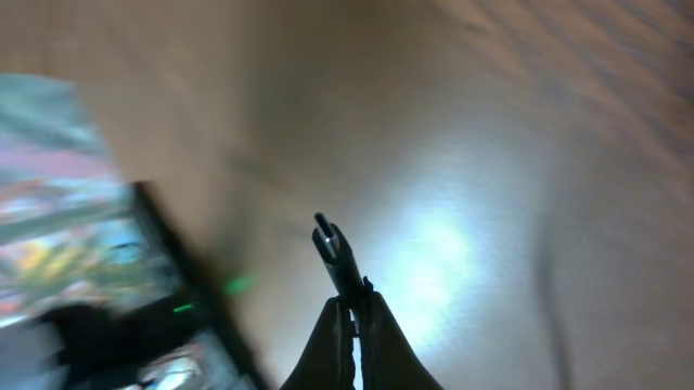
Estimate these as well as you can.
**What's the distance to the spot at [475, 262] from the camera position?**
Estimated at 0.222m.

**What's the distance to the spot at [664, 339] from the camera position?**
Estimated at 0.170m.

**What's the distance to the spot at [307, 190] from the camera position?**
Estimated at 0.303m.

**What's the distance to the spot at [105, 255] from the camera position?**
Estimated at 1.130m.

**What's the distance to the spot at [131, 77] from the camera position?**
Estimated at 0.472m.

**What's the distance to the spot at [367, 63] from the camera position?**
Estimated at 0.246m.

